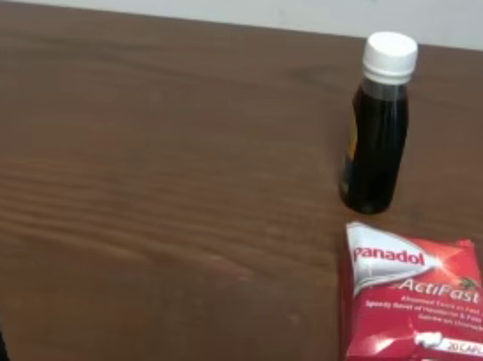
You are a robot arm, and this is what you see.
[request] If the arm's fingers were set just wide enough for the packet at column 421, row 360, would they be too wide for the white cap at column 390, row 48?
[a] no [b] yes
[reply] b
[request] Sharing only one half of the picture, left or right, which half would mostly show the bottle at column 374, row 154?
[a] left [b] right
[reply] b
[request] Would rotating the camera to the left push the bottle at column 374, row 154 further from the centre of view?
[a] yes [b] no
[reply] a
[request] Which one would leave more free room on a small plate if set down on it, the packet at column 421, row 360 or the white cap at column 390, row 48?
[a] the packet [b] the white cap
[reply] b
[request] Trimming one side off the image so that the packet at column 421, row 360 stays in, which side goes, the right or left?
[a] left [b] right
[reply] a
